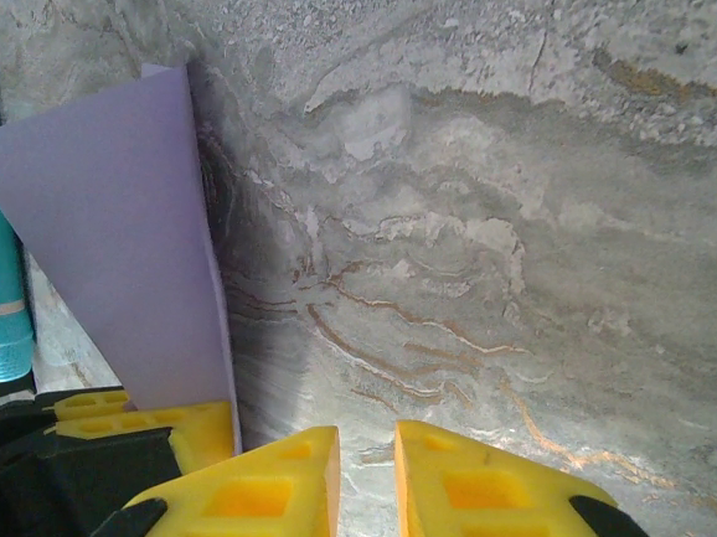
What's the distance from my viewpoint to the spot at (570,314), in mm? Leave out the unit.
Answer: 98
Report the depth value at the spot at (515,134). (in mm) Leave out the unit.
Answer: 99
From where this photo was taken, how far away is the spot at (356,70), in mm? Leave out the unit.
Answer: 126
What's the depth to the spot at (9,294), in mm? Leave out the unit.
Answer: 414
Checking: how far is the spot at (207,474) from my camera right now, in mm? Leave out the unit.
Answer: 72
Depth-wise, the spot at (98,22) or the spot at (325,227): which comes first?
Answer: spot at (325,227)
